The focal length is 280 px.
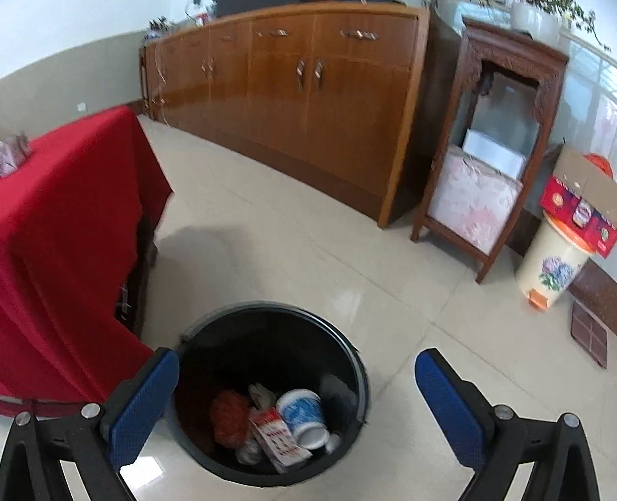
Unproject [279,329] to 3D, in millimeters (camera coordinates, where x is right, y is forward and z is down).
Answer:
(-42, 397, 114)

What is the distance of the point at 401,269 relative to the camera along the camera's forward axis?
83.3 centimetres

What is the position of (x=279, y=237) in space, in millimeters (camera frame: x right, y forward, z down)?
(-90, 897, -41)

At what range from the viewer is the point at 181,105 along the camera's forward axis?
1.639 metres

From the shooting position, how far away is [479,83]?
2.348 ft

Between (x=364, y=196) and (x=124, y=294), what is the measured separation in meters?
0.824

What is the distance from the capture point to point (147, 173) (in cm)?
62.8

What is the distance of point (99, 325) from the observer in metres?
0.251

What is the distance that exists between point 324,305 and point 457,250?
58.3 cm

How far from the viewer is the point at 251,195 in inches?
43.05

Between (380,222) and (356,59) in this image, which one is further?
(380,222)

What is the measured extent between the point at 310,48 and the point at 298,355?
3.255 feet

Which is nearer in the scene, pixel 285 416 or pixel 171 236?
pixel 285 416

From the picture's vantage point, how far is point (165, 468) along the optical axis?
0.349 m

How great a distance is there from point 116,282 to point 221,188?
2.621 feet

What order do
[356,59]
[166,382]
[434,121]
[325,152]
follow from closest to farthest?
[166,382] → [356,59] → [434,121] → [325,152]

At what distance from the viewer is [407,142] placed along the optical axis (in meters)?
0.788
